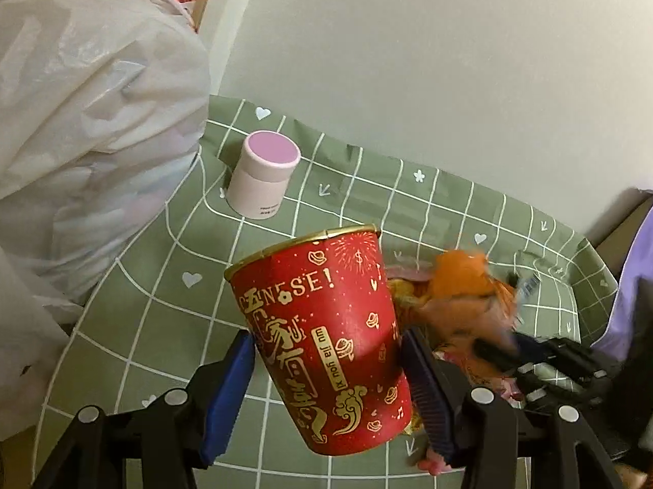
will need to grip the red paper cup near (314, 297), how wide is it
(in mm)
52 mm.
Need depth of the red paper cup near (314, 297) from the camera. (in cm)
10 cm.
